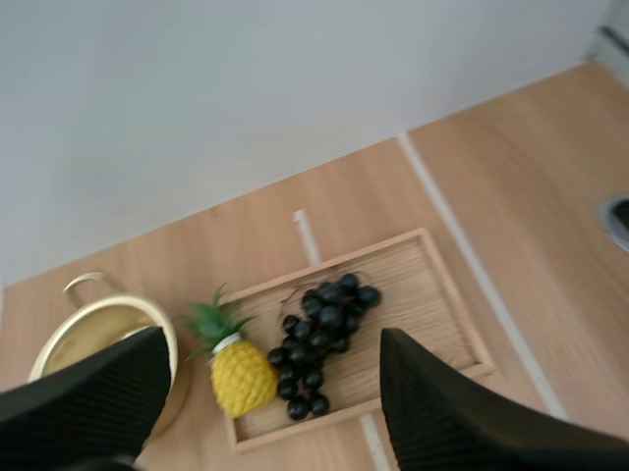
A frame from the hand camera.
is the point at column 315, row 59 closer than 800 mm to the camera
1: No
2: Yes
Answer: 2
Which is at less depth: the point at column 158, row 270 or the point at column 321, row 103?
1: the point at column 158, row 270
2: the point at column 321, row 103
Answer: 2
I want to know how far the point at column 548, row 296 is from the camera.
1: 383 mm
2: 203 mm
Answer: 1
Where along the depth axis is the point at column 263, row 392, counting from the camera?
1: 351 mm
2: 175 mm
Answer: 1
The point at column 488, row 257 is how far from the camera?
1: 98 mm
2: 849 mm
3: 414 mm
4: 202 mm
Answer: 3
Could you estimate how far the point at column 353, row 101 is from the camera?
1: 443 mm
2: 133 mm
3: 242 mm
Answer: 1
